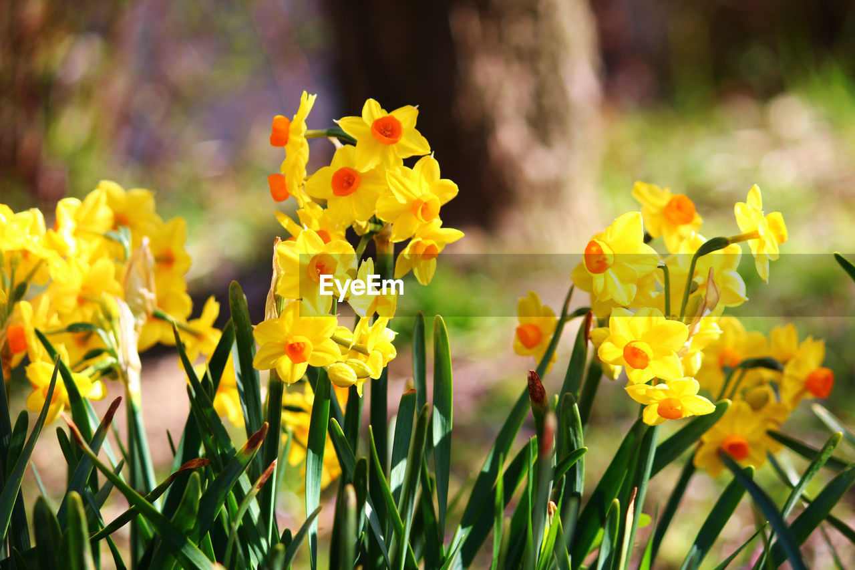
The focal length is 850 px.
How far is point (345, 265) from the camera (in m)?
0.275
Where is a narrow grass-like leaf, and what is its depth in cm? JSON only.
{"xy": [442, 414], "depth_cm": 33.8}
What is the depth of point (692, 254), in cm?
31.5
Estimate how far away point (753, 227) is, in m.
0.305
